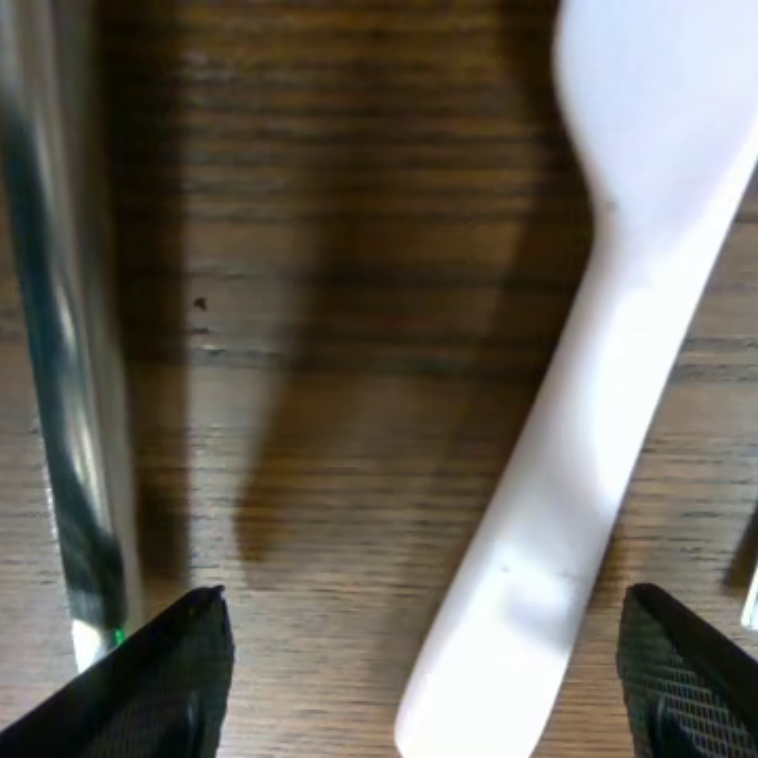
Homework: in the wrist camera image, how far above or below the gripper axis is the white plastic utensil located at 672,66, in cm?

7.1 centimetres up

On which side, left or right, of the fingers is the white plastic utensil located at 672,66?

Right

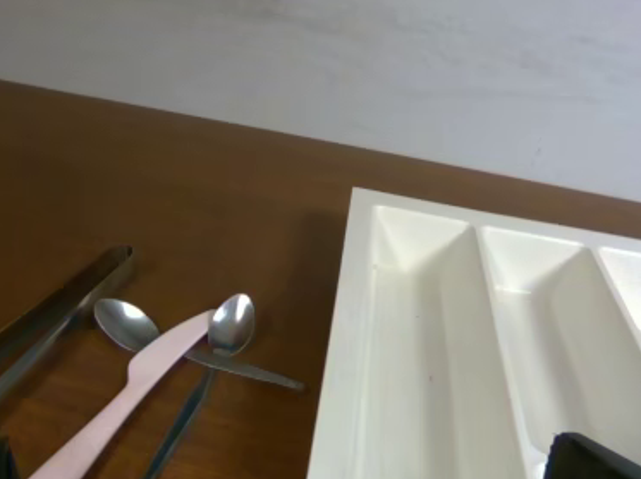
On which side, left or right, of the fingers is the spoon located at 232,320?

Left

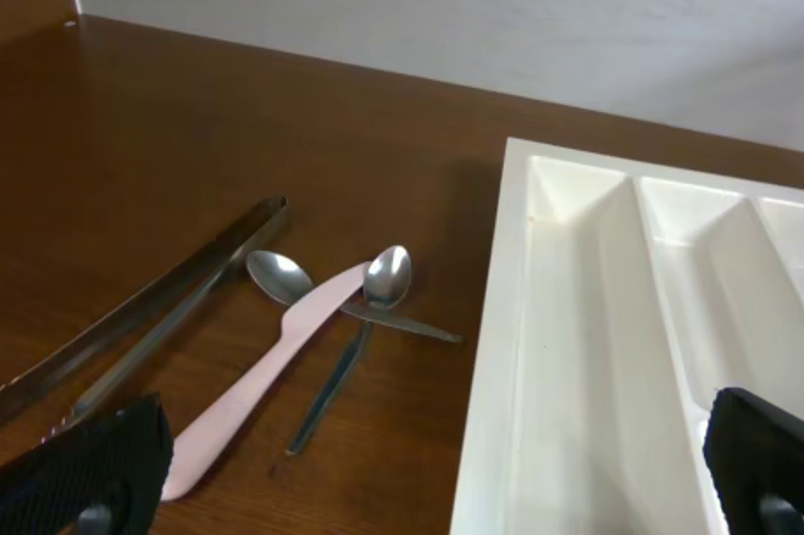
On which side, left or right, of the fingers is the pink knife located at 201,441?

Left

